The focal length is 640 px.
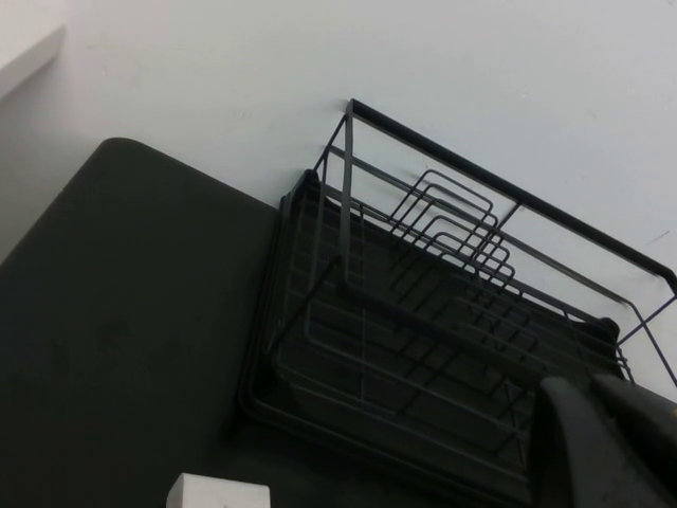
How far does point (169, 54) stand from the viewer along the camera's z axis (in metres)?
0.631

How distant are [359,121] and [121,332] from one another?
0.338 meters

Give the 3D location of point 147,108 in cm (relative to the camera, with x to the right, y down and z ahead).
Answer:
(-19.3, -16.0, 66.5)

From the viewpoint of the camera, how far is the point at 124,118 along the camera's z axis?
67.2cm

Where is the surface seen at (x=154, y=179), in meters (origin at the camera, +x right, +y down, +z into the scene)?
(-0.172, -0.080, 0.615)

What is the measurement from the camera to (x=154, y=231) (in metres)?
0.555

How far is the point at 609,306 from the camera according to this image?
30.81 inches

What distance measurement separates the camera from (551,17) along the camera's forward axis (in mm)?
590

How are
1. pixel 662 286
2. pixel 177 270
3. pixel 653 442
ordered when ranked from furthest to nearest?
1. pixel 662 286
2. pixel 177 270
3. pixel 653 442

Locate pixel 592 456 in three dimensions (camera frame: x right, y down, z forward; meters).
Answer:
(0.033, 0.025, 0.082)

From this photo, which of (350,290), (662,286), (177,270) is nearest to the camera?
(350,290)

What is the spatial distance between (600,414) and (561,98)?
59.9 centimetres

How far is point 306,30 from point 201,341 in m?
0.316

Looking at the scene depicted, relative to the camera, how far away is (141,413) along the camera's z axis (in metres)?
0.411

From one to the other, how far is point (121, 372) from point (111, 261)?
11.0 centimetres

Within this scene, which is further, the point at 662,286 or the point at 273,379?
the point at 662,286

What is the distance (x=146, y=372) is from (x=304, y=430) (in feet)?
0.388

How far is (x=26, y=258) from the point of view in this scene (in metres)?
0.462

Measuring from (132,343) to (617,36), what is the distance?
1.654 feet

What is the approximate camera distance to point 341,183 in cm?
70.3

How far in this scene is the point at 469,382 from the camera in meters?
0.608

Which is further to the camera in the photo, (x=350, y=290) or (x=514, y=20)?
(x=514, y=20)

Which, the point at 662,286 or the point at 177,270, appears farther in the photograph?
the point at 662,286
